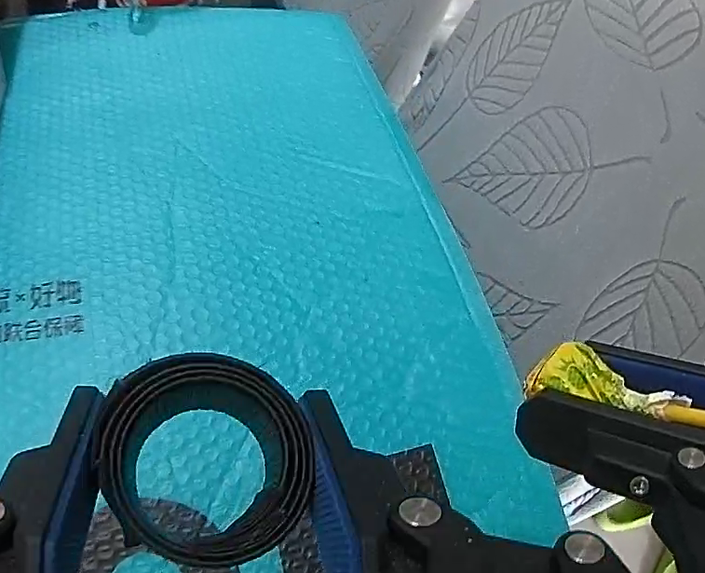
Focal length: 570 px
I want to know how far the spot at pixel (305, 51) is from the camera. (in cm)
41.8
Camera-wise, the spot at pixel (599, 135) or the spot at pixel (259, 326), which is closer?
spot at pixel (259, 326)
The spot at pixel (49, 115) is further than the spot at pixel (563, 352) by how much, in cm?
19.8
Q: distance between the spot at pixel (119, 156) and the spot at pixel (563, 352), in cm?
29.6
